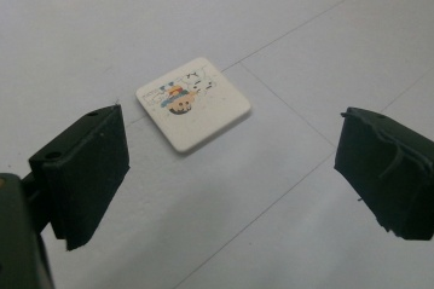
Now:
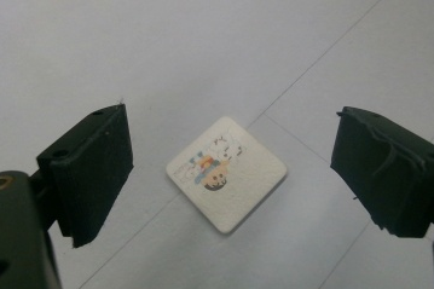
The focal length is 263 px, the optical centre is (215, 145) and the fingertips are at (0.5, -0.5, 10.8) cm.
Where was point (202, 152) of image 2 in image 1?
[173, 83]
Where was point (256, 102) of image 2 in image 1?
[234, 51]
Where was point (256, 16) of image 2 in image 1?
out of view
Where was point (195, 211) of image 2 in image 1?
[157, 132]
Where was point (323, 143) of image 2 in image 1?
[291, 93]
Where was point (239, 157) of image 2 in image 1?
[207, 91]
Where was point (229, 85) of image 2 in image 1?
[211, 35]
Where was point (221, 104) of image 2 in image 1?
[201, 49]
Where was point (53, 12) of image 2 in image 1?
out of view
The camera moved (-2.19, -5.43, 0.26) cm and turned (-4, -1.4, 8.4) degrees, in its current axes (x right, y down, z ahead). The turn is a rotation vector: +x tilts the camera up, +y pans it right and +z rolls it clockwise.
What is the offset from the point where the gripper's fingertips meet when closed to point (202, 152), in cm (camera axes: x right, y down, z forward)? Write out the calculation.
In image 1: (173, 83)
Lens distortion: small
With the camera's turn undone = (173, 83) rotated by (4, 1.4, -8.4) degrees = (169, 70)
Disparity in y = 70 - 152 = -82 px
Pixels from centre = 70 - 145 = -75 px
Depth = (focal length × move down - pixels from centre × move ahead) / disparity = (263 × (-5.43) - (-75) × 0.26) / (-82) = (-1428.09 - (-19.5)) / (-82) = -1408.59 / (-82) = 17.2 cm
Right of the camera = (x - centre x) × depth / focal length = (202 - 215) × 17.2 / 263 = -0.9 cm
Down from the camera = (y - centre y) × depth / focal length = (152 - 145) × 17.2 / 263 = 0.5 cm
Offset = (right, down, depth) - fingertips = (-0.9, 0.5, 17.2) - (0.5, -0.5, 10.8) = (-1.4, 1.0, 6.4) cm
Between the fingers? no
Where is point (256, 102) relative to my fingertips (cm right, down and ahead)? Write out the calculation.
In image 1: (234, 51)
Lens distortion: small
With the camera's turn undone = (234, 51) rotated by (4, 1.4, -8.4) degrees = (225, 27)
Disparity in y = 27 - 102 = -75 px
Pixels from centre = 27 - 145 = -118 px
Depth = (focal length × move down - pixels from centre × move ahead) / disparity = (263 × (-5.43) - (-118) × 0.26) / (-75) = (-1428.09 - (-30.68)) / (-75) = -1397.41 / (-75) = 18.6 cm
Right of the camera = (x - centre x) × depth / focal length = (256 - 215) × 18.6 / 263 = 2.9 cm
Down from the camera = (y - centre y) × depth / focal length = (102 - 145) × 18.6 / 263 = -3.0 cm
Offset = (right, down, depth) - fingertips = (2.9, -3.0, 18.6) - (0.5, -0.5, 10.8) = (2.4, -2.5, 7.8) cm
Between the fingers? no
